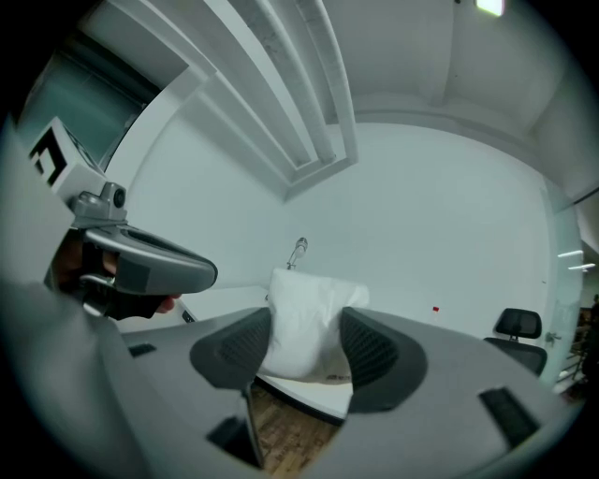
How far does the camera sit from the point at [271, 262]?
Maybe 1086 mm.

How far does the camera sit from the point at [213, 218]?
Maybe 671 mm.

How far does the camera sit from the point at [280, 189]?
Maybe 1074 mm.

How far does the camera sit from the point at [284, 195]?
Maybe 1139 mm.

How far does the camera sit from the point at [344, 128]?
Maybe 725 mm.

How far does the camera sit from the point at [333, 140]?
Maybe 1101 mm.

